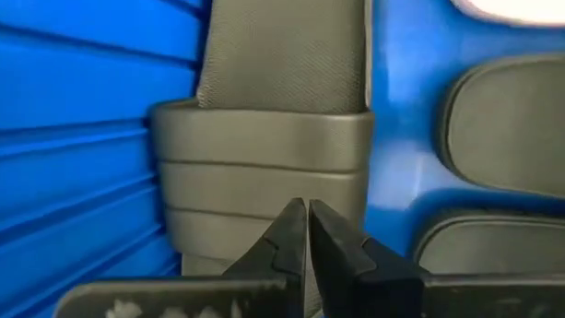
Prompt: distance camera the spot at pixel [397, 34]
In millimeters, please. Just the number.
Response: 190

Prompt: Please give distance of the spot at pixel [518, 129] from the spot at pixel [434, 190]. In millimeters, please. Just the number.
Response: 59

Prompt: please estimate depth for the spot at pixel [425, 238]
In millimeters, please. Just the number.
Response: 197

Prompt: What's the depth to the spot at pixel [518, 288], in millimeters? Just the number.
Response: 35

Prompt: Of the spot at pixel [518, 129] and the spot at pixel [434, 190], which has the smaller depth?
Response: spot at pixel [518, 129]

